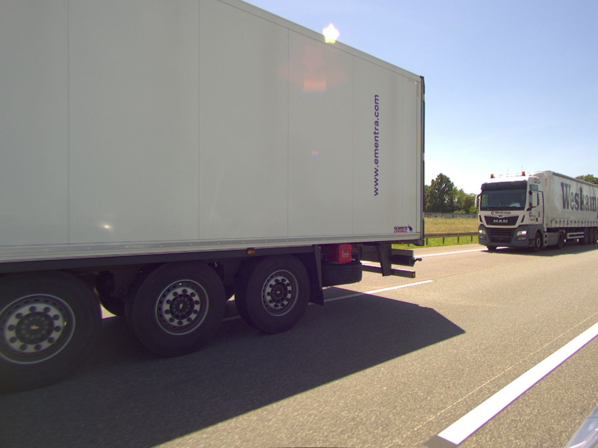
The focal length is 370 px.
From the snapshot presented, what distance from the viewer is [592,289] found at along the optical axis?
7.88 m

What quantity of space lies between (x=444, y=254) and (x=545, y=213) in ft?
20.6

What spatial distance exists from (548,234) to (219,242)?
1936cm

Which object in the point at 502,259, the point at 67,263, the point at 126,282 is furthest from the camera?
the point at 502,259

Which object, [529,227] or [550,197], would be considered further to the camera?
[550,197]

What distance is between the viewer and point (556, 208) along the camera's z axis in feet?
61.7

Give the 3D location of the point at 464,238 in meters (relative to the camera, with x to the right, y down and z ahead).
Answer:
(13.14, 1.07, 29.00)

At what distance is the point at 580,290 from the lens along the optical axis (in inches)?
300

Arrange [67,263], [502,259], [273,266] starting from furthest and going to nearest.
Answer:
[502,259] → [273,266] → [67,263]

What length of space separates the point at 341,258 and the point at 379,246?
105 cm

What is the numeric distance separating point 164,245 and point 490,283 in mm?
7585

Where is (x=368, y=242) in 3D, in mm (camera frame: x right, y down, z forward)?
(1196, 313, 6357)

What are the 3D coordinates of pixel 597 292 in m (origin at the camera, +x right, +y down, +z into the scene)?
(6.16, 1.36, 7.45)

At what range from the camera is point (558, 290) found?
7.69 metres

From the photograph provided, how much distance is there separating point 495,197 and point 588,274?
1036 centimetres

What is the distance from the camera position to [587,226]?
23444 millimetres

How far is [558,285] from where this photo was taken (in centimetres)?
837

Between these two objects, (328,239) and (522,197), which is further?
(522,197)

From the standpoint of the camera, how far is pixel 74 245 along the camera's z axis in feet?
11.2

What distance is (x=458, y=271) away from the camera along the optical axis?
10.7 m

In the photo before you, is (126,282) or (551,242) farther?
(551,242)

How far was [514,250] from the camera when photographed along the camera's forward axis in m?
17.8

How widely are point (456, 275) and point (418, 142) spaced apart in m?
4.76
